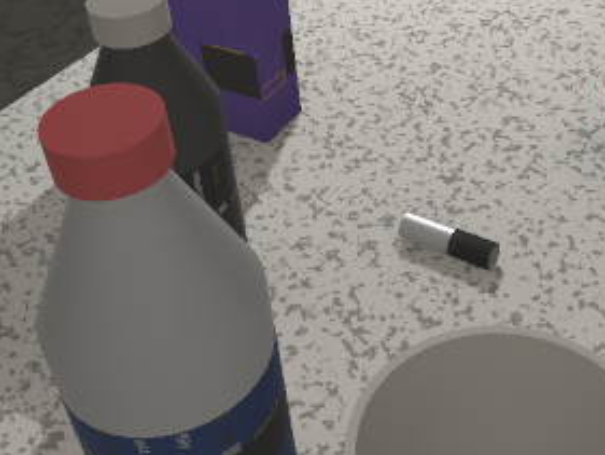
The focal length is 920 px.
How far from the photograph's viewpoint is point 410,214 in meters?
0.463

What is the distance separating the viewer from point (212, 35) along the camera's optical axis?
50.9cm

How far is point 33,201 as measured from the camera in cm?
52.4

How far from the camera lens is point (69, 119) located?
0.220m

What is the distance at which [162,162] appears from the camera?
0.220 m

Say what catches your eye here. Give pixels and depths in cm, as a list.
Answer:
- battery (448, 240): 44.9 cm
- bottle (171, 374): 23.7 cm

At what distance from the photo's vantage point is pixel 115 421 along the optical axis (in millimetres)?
248

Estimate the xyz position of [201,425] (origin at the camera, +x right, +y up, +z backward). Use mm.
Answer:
(-27, -52, -252)

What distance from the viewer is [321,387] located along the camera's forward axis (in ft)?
1.337

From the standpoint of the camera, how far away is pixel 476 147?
0.521 metres
